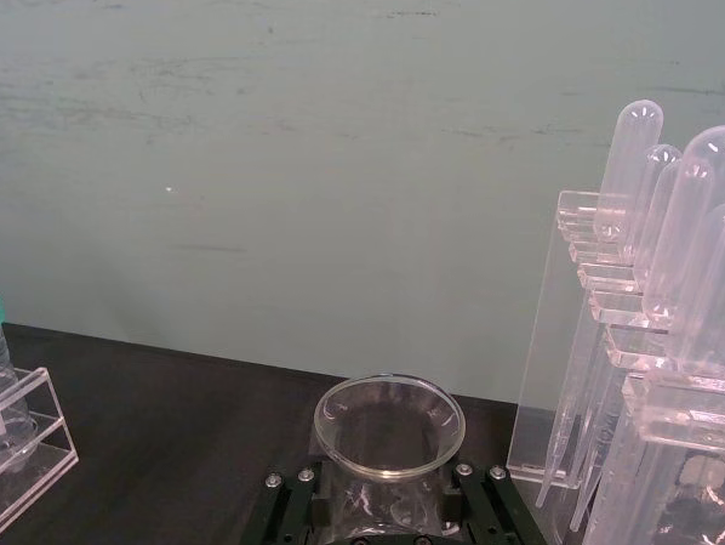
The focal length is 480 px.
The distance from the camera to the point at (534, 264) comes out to 59.2 centimetres.
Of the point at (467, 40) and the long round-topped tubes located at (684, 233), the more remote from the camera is the point at (467, 40).
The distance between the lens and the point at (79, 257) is 76.7 centimetres.
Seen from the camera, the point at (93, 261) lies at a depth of 76.3 centimetres.
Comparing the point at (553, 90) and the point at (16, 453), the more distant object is the point at (553, 90).
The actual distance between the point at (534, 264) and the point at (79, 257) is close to 69.4 centimetres.
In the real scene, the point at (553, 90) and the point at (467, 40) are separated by 10.5 centimetres, point to point.
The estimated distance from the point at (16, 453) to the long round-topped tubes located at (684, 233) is 34.6 centimetres.
